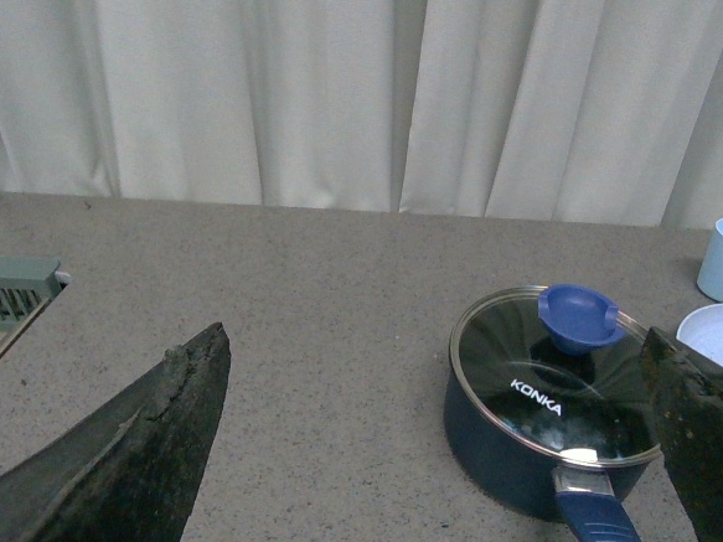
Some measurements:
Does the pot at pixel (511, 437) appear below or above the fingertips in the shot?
Below

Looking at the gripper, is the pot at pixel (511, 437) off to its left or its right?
Right

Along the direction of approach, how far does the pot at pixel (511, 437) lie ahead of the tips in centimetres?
13.4 centimeters

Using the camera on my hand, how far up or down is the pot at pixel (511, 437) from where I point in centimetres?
19.1 centimeters down

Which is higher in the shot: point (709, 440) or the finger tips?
The finger tips

